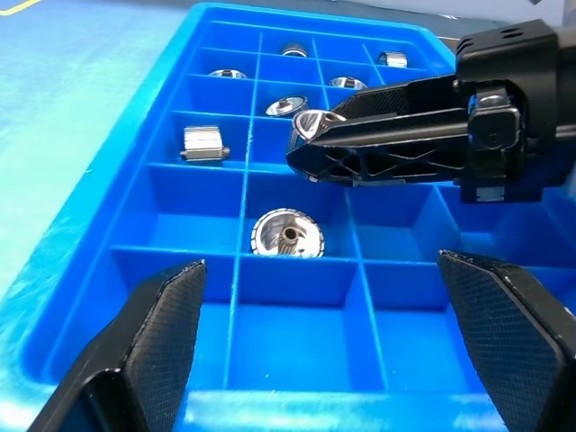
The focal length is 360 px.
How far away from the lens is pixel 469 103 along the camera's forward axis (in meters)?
0.127

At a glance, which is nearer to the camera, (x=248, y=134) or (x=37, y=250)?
(x=37, y=250)

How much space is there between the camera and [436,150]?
0.127 m

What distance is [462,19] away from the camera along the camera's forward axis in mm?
586

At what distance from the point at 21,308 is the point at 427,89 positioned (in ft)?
0.578

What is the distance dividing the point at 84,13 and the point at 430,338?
19.32 inches

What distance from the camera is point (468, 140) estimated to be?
4.75 inches

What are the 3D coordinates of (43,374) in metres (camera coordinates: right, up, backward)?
(-0.067, -0.043, -0.096)

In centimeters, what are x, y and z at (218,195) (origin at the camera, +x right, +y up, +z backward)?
(-3.7, 1.2, -19.0)

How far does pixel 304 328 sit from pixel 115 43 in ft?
1.176

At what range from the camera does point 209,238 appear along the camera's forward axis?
0.189 m

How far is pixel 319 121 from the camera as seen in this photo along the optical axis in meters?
0.158

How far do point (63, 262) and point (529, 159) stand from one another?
6.27 inches

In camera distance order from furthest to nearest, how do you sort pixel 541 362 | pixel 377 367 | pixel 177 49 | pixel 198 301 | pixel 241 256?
pixel 177 49
pixel 241 256
pixel 377 367
pixel 198 301
pixel 541 362

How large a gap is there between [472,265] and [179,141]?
0.608ft

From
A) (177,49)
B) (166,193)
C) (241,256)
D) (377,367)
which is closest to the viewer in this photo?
(377,367)

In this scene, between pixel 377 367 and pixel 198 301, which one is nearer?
pixel 198 301

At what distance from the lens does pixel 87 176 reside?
13.9 cm

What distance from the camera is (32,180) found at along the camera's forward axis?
213mm

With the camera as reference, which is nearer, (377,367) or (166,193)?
(377,367)

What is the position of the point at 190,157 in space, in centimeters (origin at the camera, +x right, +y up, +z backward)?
(-5.5, 3.4, -19.8)

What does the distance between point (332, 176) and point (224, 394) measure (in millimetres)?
99

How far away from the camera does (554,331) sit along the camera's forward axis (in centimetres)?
6.1
